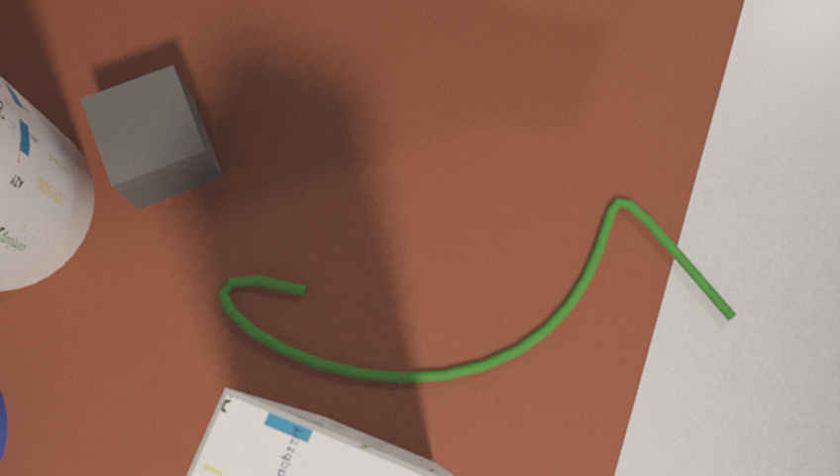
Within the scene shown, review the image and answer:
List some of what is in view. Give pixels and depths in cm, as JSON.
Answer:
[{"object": "cube", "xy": [152, 138], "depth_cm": 29.5}]

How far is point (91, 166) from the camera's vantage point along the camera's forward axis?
325 millimetres

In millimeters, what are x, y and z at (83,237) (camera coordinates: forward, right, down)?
(319, -115, 0)

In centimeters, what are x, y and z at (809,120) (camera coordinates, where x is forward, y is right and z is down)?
(33.5, 14.0, -4.2)

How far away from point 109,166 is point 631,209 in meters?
0.174

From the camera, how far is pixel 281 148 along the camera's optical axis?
1.076 feet

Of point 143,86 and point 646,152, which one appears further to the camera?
point 646,152

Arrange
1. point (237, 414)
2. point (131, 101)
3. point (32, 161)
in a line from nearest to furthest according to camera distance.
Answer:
point (237, 414)
point (32, 161)
point (131, 101)

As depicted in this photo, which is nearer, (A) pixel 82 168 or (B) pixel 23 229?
(B) pixel 23 229

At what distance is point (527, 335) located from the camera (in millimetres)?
316

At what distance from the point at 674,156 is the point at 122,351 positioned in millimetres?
202

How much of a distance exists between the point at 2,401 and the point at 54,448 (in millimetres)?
23

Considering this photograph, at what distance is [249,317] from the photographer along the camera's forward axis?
1.035 feet

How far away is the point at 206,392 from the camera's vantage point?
310mm

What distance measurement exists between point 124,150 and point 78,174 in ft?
0.081

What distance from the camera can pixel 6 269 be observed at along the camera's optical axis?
0.956 feet

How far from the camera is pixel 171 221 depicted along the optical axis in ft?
1.055

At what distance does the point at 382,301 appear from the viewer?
0.318 meters
